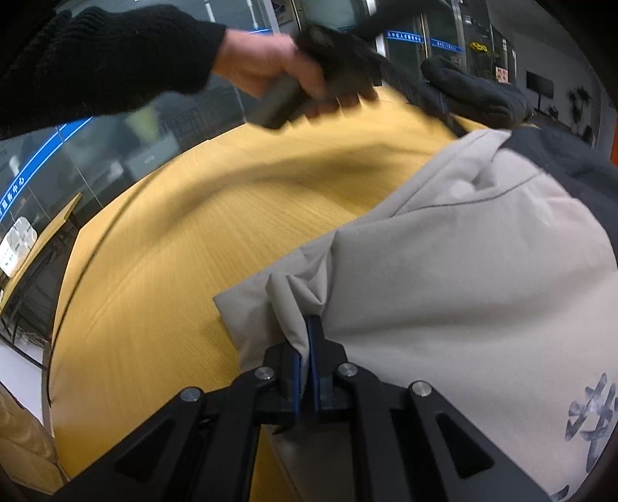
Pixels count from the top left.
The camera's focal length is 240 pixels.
can see the grey garment: Y
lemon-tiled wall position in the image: no lemon-tiled wall visible
yellow wooden table position in the image: (192,239)
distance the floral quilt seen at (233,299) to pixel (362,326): no floral quilt in view
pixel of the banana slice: not found
which farther pixel (396,330) or pixel (151,238): pixel (151,238)
